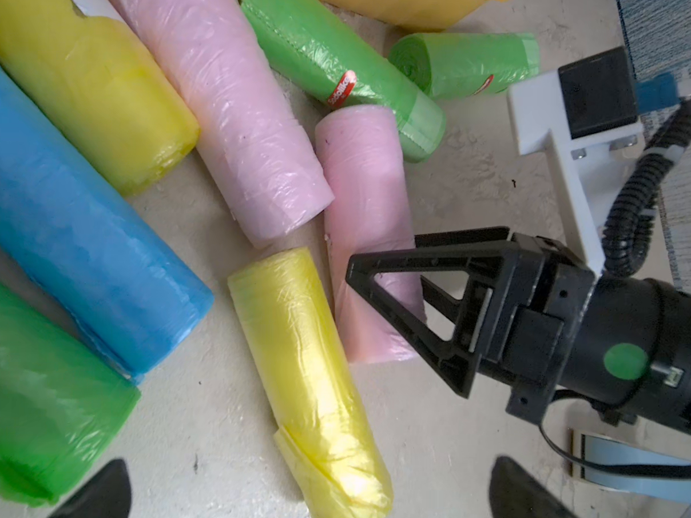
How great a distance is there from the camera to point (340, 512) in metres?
0.179

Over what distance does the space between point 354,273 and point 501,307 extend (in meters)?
0.075

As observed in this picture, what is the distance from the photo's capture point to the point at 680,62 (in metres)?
0.570

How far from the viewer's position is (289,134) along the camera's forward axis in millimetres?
183

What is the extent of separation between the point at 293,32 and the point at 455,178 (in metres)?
0.172

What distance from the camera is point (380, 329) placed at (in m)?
0.212

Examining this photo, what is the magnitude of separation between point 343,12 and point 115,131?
0.599 ft

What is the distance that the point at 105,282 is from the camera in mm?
131

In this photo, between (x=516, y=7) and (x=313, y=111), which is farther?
(x=516, y=7)

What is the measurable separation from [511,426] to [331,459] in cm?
19.7

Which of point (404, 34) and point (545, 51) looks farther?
point (545, 51)

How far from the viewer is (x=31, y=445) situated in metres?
0.113

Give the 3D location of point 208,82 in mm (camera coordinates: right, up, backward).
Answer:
(-62, 74, -165)

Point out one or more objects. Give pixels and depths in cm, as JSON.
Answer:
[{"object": "short yellow roll", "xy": [305, 362], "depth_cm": 17.8}]

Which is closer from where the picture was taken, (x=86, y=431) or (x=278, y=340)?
(x=86, y=431)

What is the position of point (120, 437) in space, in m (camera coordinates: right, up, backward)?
(-0.100, -0.074, -0.162)

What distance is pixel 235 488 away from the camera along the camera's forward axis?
0.189 meters

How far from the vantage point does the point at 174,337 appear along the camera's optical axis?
14.3 cm
